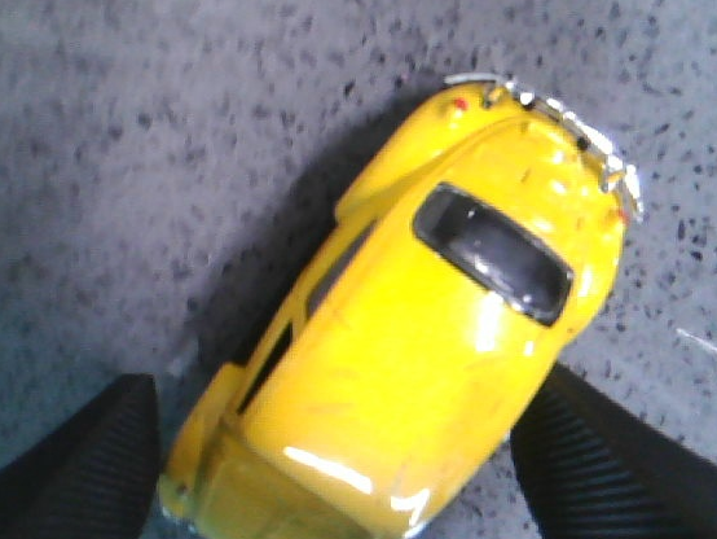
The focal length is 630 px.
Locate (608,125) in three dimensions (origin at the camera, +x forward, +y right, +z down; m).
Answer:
(0.121, 0.048, -0.028)

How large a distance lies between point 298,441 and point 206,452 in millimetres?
26

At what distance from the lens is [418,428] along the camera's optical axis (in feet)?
0.323

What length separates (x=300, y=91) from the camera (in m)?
0.126

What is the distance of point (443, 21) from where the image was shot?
0.119 m

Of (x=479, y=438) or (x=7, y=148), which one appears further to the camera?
(x=7, y=148)

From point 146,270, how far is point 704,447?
0.413 ft

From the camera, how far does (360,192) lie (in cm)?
11.1

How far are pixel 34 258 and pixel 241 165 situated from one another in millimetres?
53

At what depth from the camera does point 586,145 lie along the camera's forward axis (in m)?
0.106

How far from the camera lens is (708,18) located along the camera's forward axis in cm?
11.4

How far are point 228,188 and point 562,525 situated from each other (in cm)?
8.7

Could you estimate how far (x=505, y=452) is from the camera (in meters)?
0.144

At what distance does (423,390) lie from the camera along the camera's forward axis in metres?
0.098

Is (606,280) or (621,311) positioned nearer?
(606,280)

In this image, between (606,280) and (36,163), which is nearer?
(606,280)

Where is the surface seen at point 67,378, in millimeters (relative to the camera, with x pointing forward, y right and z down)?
(151, -68, 26)

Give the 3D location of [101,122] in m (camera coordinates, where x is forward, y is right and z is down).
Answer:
(0.132, -0.054, -0.031)

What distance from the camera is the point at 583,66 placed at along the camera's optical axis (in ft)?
0.390

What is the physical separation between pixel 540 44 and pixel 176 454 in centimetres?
10.3
